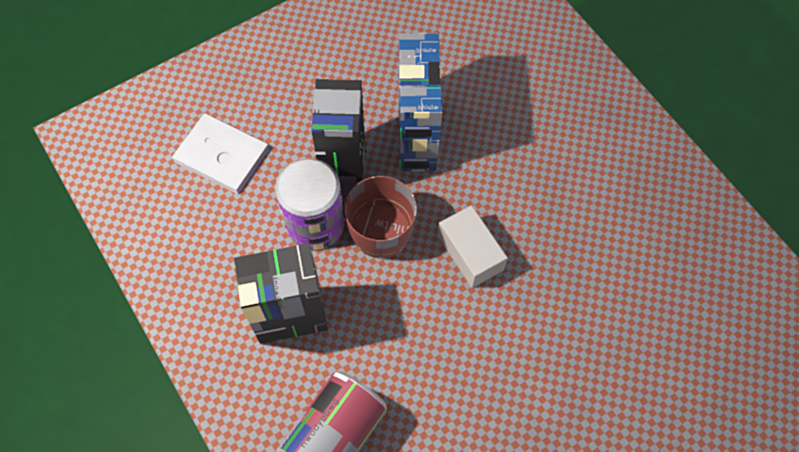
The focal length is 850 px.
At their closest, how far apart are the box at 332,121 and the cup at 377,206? Approx. 1.3 cm
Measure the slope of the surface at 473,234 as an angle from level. Approx. 0 degrees
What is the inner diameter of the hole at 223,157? Approx. 1.9 cm
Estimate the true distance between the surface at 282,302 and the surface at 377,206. Approx. 23.0 cm
